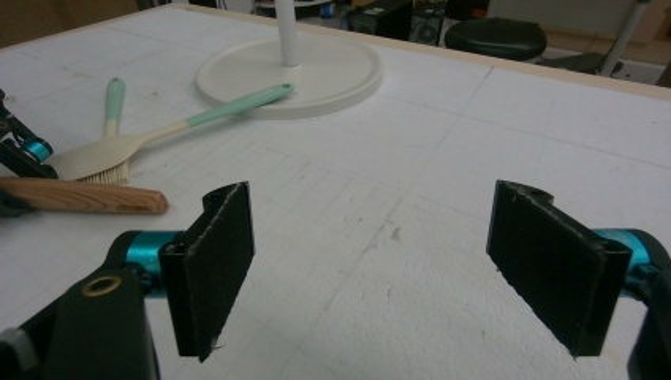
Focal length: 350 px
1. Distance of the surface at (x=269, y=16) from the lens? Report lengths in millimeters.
roughly 2724 mm
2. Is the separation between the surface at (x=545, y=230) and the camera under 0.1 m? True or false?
true
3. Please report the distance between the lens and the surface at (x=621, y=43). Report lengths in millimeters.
roughly 1483 mm
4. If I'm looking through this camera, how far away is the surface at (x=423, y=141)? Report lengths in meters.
roughly 0.287 m
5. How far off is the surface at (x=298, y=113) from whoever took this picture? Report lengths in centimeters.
roughly 31.5 cm
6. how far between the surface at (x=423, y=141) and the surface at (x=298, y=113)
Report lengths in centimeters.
roughly 11.5 cm
